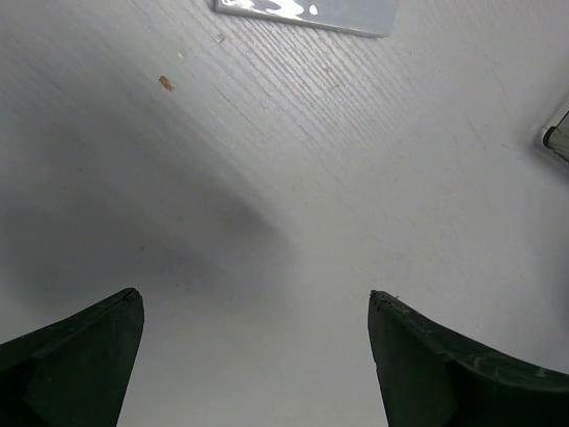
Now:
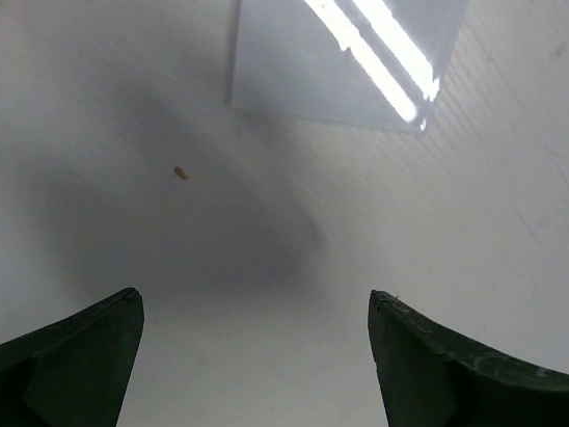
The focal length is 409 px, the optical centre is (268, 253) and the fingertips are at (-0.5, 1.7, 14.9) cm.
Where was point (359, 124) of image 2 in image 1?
[330, 26]
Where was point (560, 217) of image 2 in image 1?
[500, 122]
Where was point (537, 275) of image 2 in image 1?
[485, 179]
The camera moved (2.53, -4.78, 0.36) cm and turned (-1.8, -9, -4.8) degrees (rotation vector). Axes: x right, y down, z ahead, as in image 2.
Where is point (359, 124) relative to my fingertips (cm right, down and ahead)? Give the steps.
Same point in image 1: (330, 26)
Lens distortion: small
With the camera's turn undone = (330, 26) rotated by (1.8, 9, 4.8) degrees = (421, 8)
Parallax in y = 8 − 124 = -116 px
Pixels from centre = 8 − 253 = -245 px
Depth = (focal length × move down − pixels from centre × move ahead) / parallax = (409 × (-4.78) − (-245) × 0.36) / (-116) = (-1955.02 − (-88.2)) / (-116) = -1866.82 / (-116) = 16.1 cm
Right of the camera = (x − centre x) × depth / focal length = (359 − 268) × 16.1 / 409 = 3.6 cm
Down from the camera = (y − centre y) × depth / focal length = (124 − 253) × 16.1 / 409 = -5.1 cm
Offset = (right, down, depth) − fingertips = (3.6, -5.1, 16.1) − (-0.5, 1.7, 14.9) = (4.1, -6.8, 1.2) cm
If I closed now, would that point be between the fingertips? no
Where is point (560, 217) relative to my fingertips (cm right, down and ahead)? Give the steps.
Same point in image 1: (500, 122)
Lens distortion: small
With the camera's turn undone = (500, 122) rotated by (1.8, 9, 4.8) degrees = (610, 117)
Parallax in y = 117 − 217 = -100 px
Pixels from centre = 117 − 253 = -136 px
Depth = (focal length × move down − pixels from centre × move ahead) / parallax = (409 × (-4.78) − (-136) × 0.36) / (-100) = (-1955.02 − (-48.96)) / (-100) = -1906.06 / (-100) = 19.1 cm
Right of the camera ≈ 13.8 cm
Down from the camera ≈ -1.7 cm
Offset = (right, down, depth) − fingertips = (13.8, -1.7, 19.1) − (-0.5, 1.7, 14.9) = (14.3, -3.4, 4.2) cm
If I closed now, would that point be between the fingertips? no
